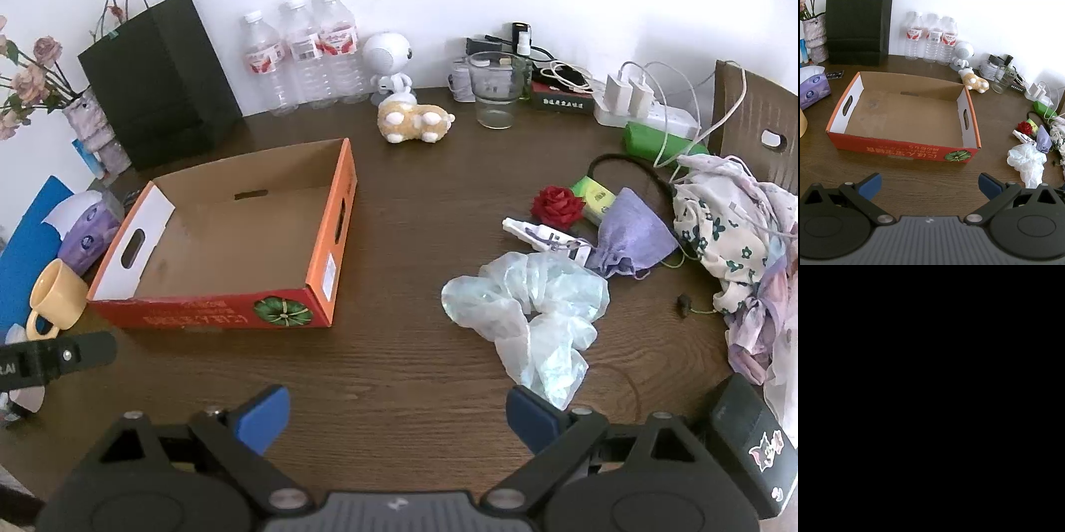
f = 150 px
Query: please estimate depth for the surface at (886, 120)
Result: Its depth is about 397 mm.
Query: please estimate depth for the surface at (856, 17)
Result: Its depth is about 381 mm.
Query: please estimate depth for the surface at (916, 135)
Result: Its depth is about 391 mm.
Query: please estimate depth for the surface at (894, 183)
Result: Its depth is about 308 mm.
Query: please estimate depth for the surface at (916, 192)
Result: Its depth is about 305 mm.
